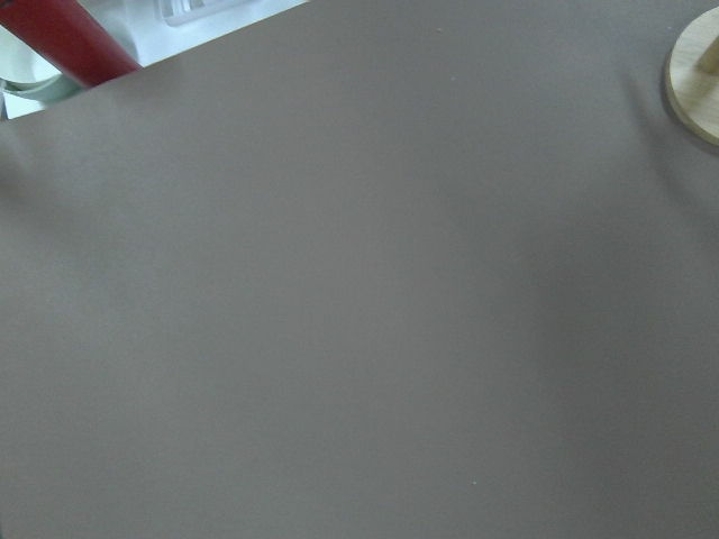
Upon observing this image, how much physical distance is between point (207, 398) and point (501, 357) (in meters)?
0.248

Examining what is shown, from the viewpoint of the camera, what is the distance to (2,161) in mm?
520

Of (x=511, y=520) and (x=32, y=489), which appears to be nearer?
(x=511, y=520)

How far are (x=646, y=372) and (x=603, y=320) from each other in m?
0.049

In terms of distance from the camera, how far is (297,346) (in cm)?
44.3

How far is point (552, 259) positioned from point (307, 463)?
0.849 ft

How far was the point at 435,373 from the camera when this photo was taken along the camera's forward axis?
1.387 ft

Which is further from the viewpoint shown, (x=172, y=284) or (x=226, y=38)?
(x=226, y=38)

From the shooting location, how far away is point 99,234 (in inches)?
19.27

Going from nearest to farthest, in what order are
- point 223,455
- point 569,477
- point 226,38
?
point 569,477 → point 223,455 → point 226,38

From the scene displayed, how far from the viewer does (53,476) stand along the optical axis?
1.493ft

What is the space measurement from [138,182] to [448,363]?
1.082 feet

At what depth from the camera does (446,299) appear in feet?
1.417

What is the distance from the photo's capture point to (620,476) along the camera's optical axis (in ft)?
1.280

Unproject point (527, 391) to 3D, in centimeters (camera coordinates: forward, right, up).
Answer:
(41.0, 13.1, -9.3)

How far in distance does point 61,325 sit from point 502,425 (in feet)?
1.308

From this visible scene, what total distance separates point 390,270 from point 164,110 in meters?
0.270

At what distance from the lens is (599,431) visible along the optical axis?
398mm

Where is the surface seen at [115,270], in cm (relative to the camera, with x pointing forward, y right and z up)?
(48.1, -22.5, 0.2)

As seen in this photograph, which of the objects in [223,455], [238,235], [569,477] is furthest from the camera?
[238,235]

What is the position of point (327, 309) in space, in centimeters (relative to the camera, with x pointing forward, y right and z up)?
(44.5, -2.8, -3.1)

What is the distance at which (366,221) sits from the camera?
454 millimetres

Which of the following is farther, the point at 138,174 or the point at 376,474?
the point at 138,174
